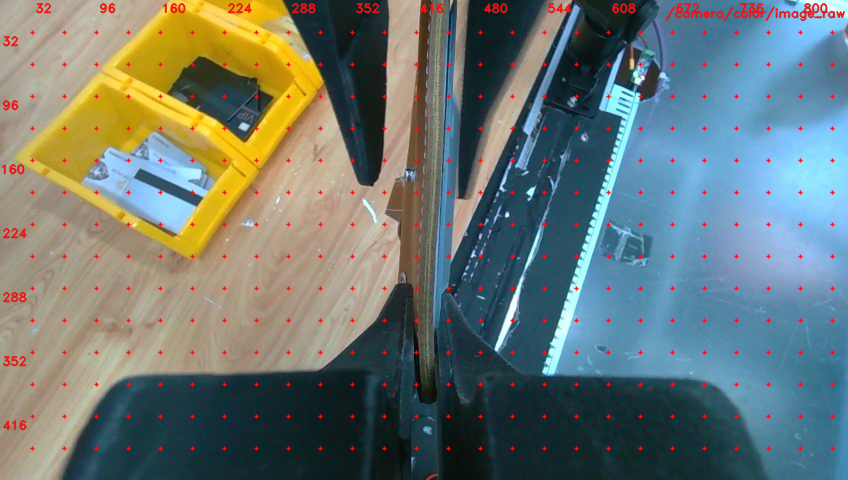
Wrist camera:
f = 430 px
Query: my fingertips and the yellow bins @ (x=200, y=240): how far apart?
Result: approx. 377 mm
